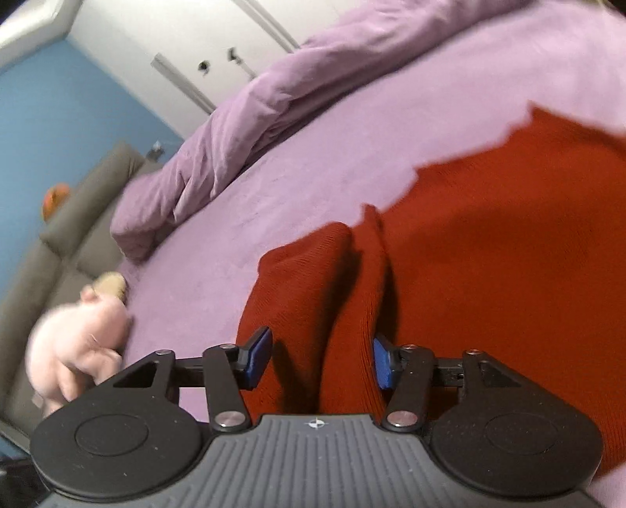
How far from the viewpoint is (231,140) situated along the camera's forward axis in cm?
67.0

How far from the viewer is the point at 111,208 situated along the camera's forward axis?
1.25 metres

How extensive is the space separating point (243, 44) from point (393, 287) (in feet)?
6.65

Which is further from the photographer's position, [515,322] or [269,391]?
[269,391]

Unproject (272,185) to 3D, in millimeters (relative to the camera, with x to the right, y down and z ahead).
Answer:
(-79, -141, 503)

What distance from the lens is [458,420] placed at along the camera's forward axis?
52mm

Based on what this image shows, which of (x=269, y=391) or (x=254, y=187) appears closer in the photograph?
(x=269, y=391)

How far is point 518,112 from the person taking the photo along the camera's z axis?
20.0 centimetres

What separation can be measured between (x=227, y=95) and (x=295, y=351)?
7.093 feet

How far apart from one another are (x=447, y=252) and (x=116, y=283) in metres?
1.11

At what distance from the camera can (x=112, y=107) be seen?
60.86 inches

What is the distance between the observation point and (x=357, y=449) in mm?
48

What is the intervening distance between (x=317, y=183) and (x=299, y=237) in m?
0.10

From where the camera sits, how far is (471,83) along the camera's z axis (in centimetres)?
27.6

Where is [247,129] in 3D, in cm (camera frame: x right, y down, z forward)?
(-17.0, -33.1, 64.3)

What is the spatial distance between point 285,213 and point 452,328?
1.001 feet

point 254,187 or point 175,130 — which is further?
point 175,130

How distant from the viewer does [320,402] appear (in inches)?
5.25

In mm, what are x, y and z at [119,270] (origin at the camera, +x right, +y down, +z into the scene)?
(-856, 24, 1059)

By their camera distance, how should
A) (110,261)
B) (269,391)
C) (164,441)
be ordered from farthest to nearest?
(110,261), (269,391), (164,441)

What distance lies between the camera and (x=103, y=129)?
1.47 m

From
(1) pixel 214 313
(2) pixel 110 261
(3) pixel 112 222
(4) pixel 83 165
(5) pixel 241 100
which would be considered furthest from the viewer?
(4) pixel 83 165

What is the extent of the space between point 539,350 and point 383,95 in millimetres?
463
